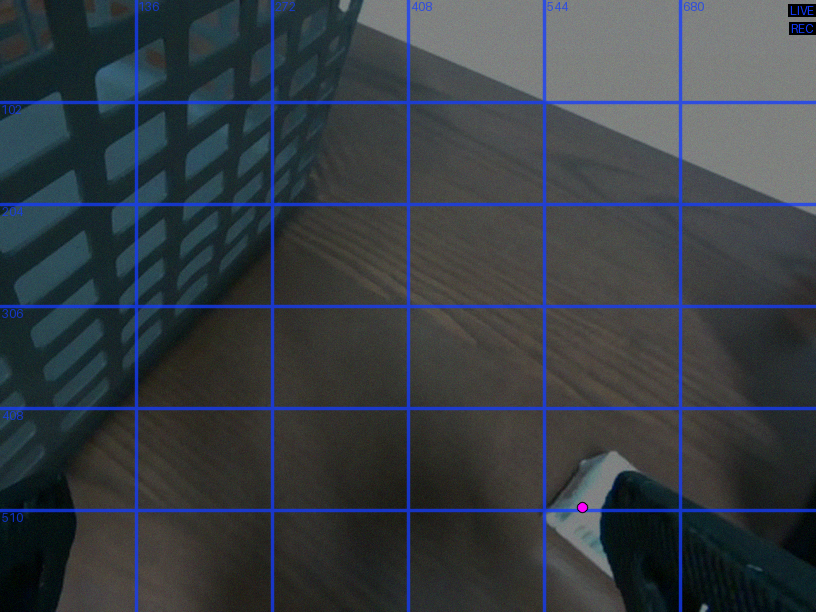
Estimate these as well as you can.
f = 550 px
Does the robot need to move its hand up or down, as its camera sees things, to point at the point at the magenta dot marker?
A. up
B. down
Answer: B
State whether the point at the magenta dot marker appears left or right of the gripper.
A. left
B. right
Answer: B
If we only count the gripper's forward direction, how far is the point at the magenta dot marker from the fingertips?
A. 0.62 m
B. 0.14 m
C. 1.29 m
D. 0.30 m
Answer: B
